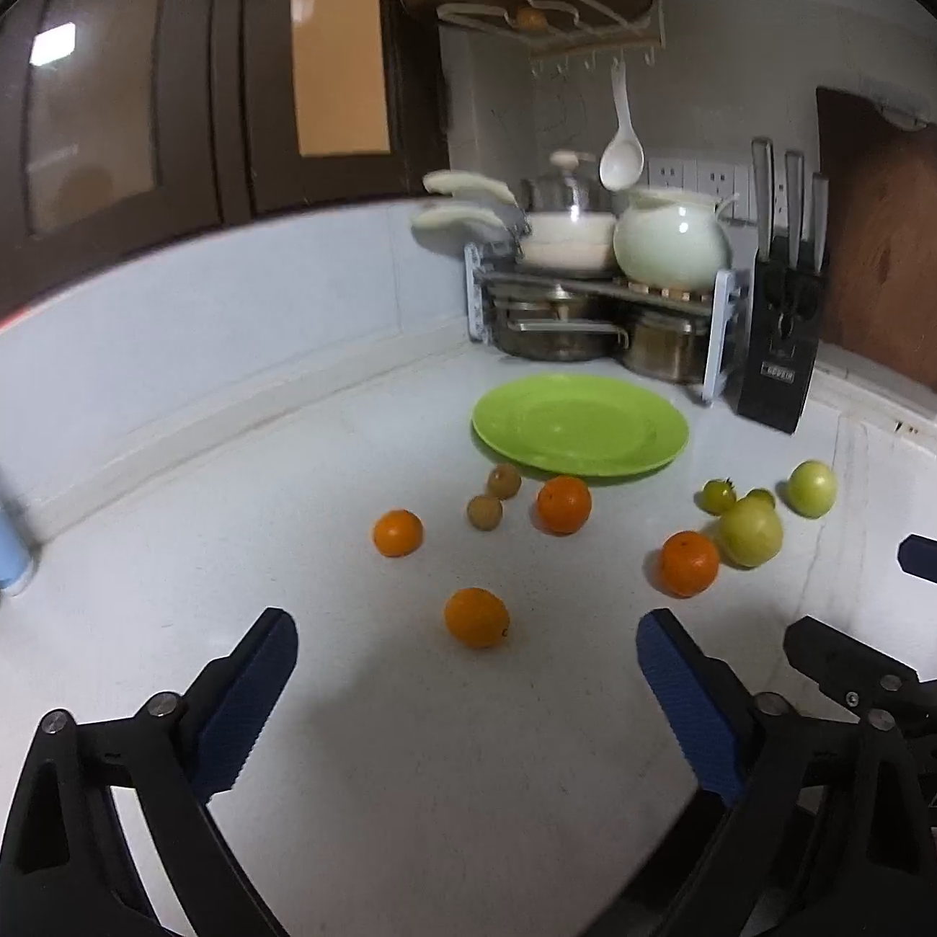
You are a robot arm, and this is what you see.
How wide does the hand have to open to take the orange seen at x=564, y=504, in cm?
~4 cm.
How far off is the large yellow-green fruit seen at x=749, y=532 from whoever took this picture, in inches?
~10 in.
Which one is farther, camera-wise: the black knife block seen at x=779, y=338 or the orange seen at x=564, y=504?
The black knife block.
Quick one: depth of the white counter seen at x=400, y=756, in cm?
~19 cm.
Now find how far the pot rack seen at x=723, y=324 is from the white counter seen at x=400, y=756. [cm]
~50 cm.
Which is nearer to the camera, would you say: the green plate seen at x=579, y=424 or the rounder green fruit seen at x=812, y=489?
The rounder green fruit.
